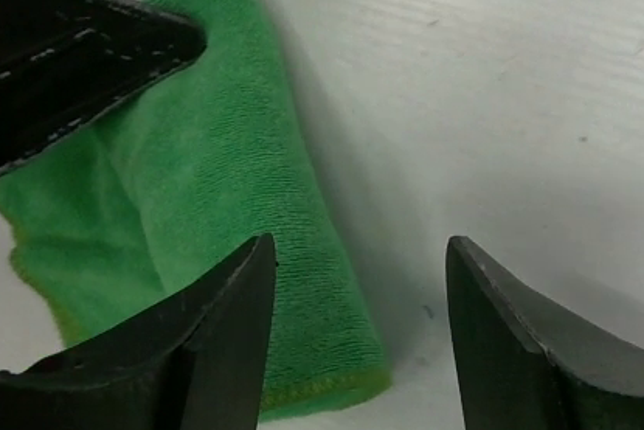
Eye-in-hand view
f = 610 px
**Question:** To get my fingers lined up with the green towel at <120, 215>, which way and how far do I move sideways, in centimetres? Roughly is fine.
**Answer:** left by 9 centimetres

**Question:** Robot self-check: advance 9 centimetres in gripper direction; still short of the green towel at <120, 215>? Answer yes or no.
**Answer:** no

